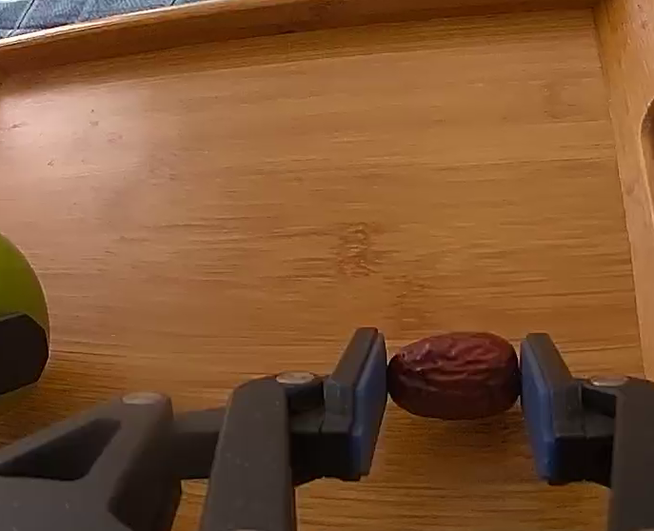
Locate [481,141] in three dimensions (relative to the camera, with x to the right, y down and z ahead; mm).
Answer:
(53, -42, 237)

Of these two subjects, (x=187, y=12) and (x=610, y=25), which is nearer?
(x=610, y=25)

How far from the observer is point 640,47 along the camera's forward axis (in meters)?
0.226

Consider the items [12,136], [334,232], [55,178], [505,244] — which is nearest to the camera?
[505,244]

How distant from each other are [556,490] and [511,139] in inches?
4.83

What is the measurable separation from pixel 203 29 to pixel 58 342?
0.158m

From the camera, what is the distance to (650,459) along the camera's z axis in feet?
0.236

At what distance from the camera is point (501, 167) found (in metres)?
0.229

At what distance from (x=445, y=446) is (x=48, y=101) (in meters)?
0.257

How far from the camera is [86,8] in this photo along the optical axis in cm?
38.0

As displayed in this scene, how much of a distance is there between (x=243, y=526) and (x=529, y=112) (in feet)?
0.677

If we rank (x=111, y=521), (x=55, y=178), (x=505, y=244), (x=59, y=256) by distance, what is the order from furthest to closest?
(x=55, y=178) → (x=59, y=256) → (x=505, y=244) → (x=111, y=521)

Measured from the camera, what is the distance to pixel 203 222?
251 mm

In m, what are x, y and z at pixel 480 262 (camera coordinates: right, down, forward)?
(0.045, -0.001, 0.209)

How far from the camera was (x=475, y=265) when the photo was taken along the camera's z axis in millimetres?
209

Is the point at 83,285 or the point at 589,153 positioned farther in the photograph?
the point at 83,285

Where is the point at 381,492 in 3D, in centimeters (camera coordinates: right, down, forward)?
(1.2, 5.9, 17.7)

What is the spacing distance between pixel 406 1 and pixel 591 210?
12.9cm

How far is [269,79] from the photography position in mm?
289

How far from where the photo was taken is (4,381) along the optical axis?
17.2 cm

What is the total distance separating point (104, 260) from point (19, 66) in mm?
164

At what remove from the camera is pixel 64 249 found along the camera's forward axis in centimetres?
26.2

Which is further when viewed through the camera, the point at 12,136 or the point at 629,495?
the point at 12,136
